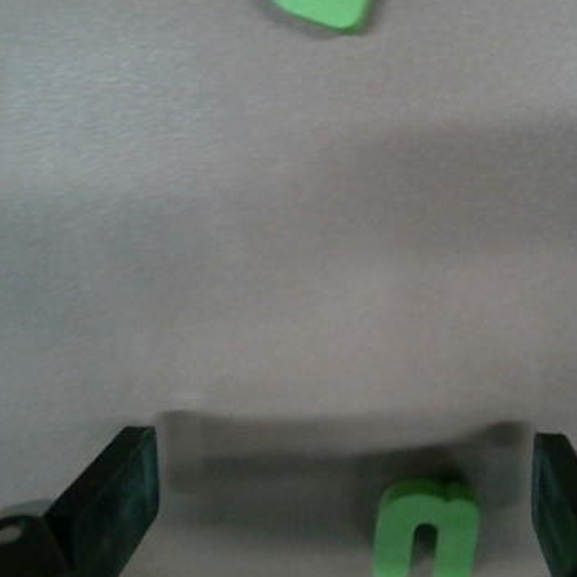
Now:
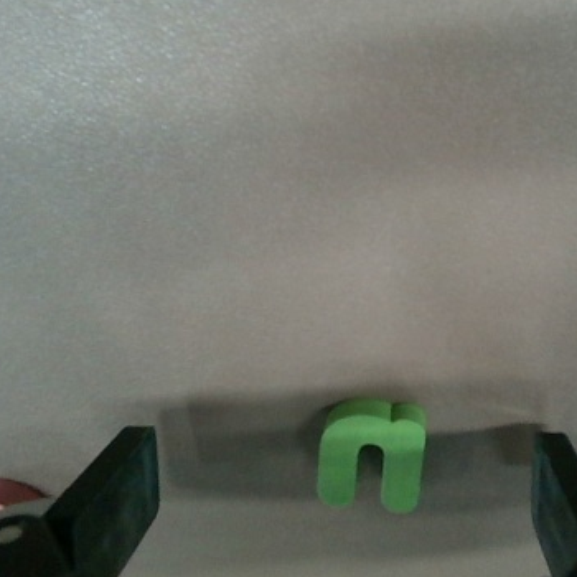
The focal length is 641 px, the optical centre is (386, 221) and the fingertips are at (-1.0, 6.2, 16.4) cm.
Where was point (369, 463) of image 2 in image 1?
[425, 545]
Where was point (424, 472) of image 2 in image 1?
[477, 553]
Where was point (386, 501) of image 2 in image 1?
out of view
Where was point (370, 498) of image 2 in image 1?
out of view
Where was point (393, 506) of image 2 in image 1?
out of view
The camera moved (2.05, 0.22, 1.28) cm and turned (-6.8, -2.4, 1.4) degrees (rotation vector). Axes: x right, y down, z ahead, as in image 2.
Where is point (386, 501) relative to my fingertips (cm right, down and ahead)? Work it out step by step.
Match in image 1: out of view, so can't triangulate
Depth ~ 14.5 cm
Right of the camera = (x - centre x) * depth / focal length = (386 - 386) * 14.5 / 641 = 0.0 cm
Down from the camera = (y - centre y) * depth / focal length = (501 - 221) * 14.5 / 641 = 6.3 cm
Offset = (right, down, depth) - fingertips = (0.0, 6.3, 14.5) - (-1.0, 6.2, 16.4) = (1.0, 0.1, -1.9) cm
Between the fingers? yes
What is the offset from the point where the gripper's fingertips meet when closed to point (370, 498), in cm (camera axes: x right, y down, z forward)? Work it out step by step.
Match in image 1: out of view, so can't triangulate
Depth ~ 15.4 cm
Right of the camera = (x - centre x) * depth / focal length = (370 - 386) * 15.4 / 641 = -0.4 cm
Down from the camera = (y - centre y) * depth / focal length = (498 - 221) * 15.4 / 641 = 6.7 cm
Offset = (right, down, depth) - fingertips = (-0.4, 6.7, 15.4) - (-1.0, 6.2, 16.4) = (0.6, 0.5, -1.0) cm
Between the fingers? yes
